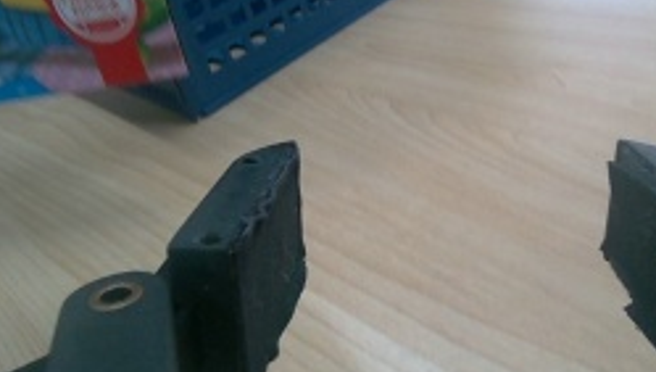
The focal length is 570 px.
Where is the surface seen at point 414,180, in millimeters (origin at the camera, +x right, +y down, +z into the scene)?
(42, -3, 273)

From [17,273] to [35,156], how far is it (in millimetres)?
128

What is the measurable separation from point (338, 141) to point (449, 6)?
174 mm

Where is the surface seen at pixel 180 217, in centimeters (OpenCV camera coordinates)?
(-7.3, 1.5, 30.6)

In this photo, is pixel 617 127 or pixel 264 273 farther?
pixel 617 127

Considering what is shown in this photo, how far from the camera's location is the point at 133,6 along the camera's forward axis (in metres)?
0.235

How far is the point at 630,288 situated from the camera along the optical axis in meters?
0.090

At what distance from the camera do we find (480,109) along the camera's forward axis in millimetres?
301

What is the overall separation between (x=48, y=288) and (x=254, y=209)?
248mm

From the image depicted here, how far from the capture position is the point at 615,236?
95 millimetres

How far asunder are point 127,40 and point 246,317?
19.5 centimetres

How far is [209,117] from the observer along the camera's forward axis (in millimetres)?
387

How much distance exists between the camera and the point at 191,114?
0.385m

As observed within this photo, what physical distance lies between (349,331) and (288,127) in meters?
0.159

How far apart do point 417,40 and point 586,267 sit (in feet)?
0.757

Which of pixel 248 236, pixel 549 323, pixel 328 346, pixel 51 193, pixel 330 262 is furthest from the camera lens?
pixel 51 193

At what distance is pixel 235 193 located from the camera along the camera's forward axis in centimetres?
8.5

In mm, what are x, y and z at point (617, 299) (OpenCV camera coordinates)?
(101, 40, 190)

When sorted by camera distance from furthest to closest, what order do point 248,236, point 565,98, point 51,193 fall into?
1. point 51,193
2. point 565,98
3. point 248,236

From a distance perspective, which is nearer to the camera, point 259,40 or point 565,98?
point 565,98

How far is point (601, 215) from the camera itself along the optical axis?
22.0 centimetres

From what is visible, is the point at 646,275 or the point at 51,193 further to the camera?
the point at 51,193

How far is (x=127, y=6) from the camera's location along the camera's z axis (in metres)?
0.235
